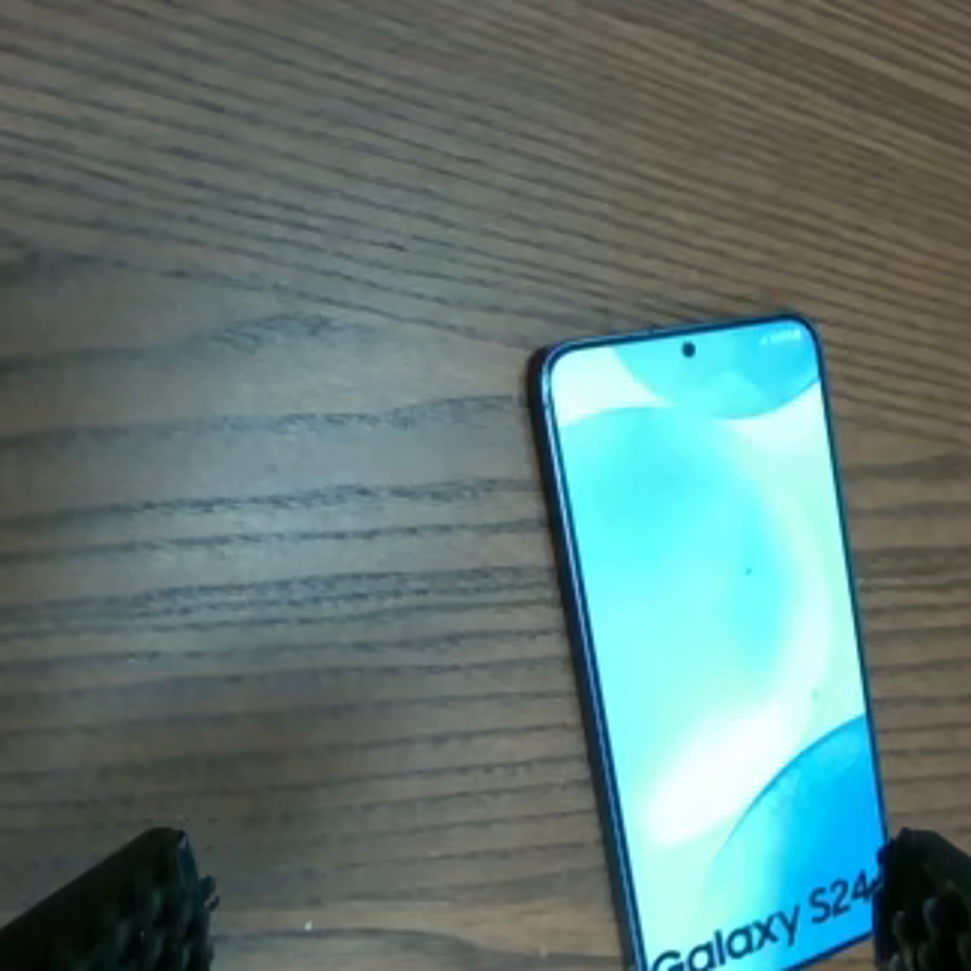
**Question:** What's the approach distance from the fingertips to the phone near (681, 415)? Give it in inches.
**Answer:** Around 5.6 in

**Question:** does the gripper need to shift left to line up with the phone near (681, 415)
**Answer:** No

